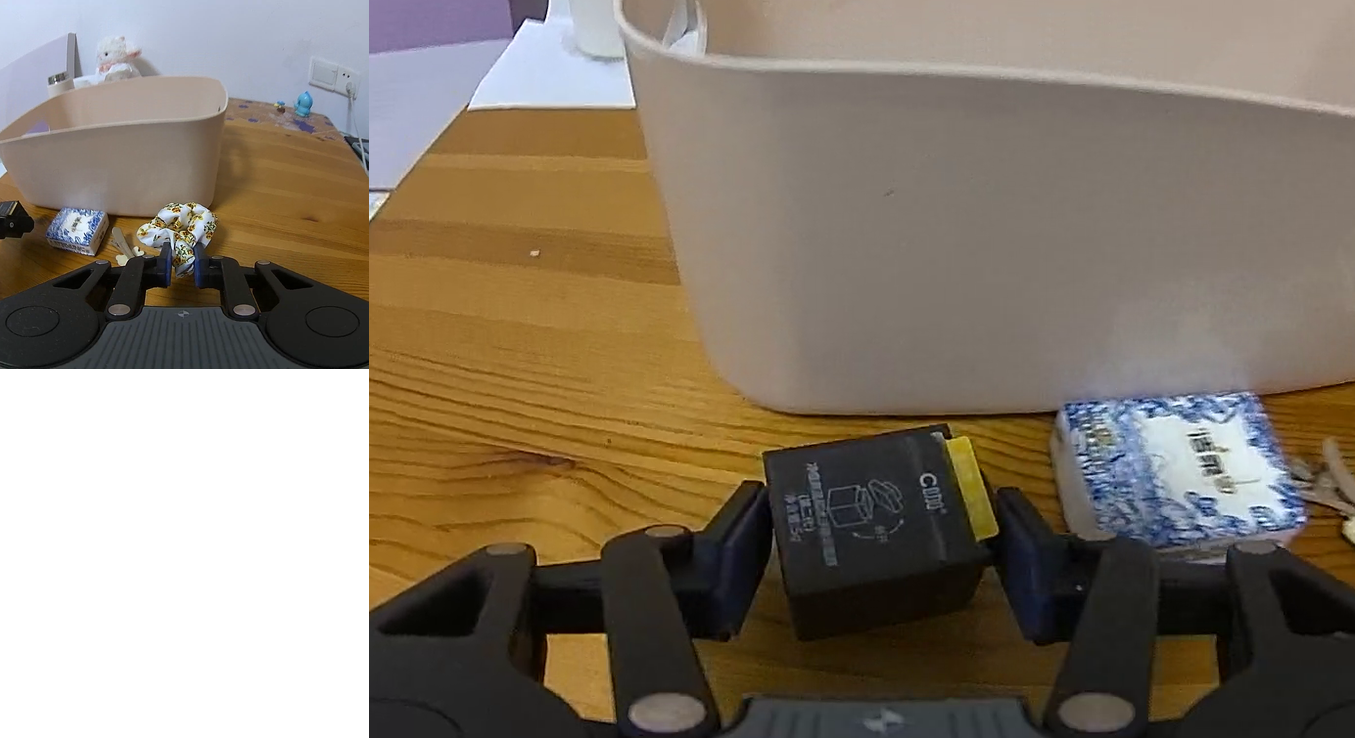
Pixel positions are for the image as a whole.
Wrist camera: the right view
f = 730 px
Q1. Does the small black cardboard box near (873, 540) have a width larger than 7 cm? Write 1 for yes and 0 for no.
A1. 0

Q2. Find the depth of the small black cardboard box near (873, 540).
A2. 12.7 cm

